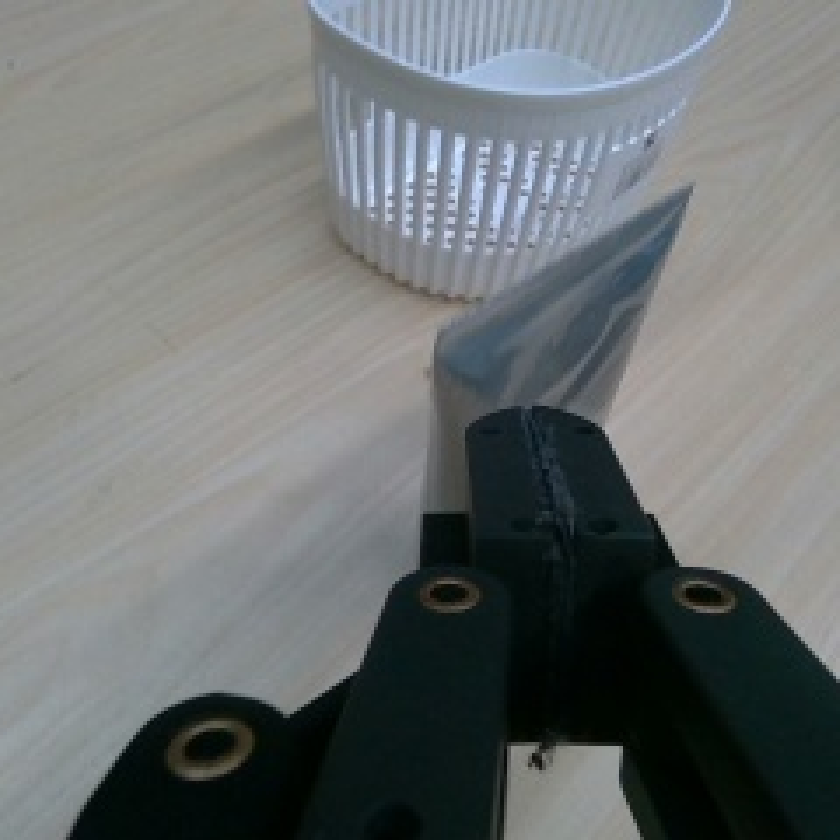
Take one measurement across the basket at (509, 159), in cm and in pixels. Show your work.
Physical size ≈ 12.5 cm
Opposite edges: (323, 150), (663, 150)
Apparent size = 663 − 323 = 340 px
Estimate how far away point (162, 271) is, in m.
0.303
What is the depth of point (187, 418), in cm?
26.6
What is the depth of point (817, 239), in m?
0.360
